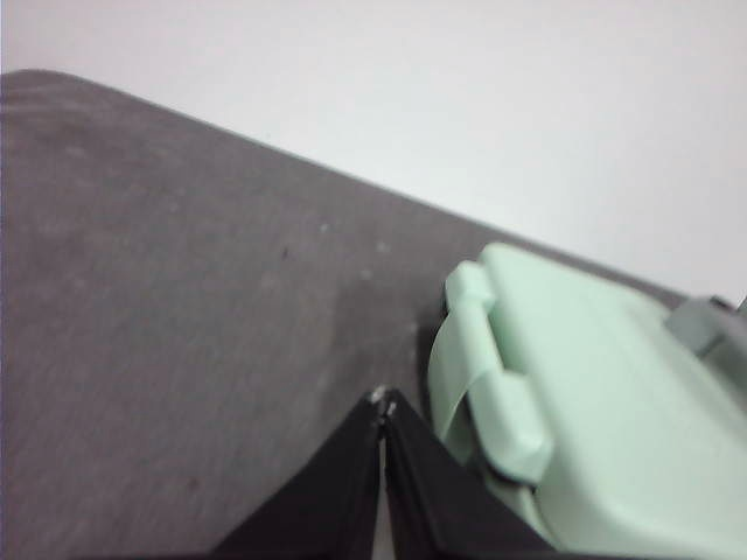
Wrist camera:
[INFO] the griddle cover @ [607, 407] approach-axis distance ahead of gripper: 115 millimetres
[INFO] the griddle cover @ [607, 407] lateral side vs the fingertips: right
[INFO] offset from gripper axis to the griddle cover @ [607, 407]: right 108 millimetres and down 77 millimetres
